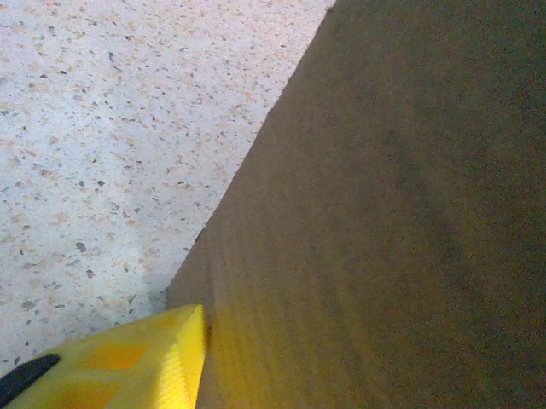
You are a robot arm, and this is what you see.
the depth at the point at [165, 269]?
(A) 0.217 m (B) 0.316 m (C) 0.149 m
(C)
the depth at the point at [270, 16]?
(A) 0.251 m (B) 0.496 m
(A)
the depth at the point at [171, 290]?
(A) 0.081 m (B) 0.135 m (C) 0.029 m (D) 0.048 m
(B)
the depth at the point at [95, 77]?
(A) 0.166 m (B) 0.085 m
(A)
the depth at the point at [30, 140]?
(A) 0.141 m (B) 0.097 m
(A)
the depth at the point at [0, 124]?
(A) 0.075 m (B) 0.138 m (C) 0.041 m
(B)
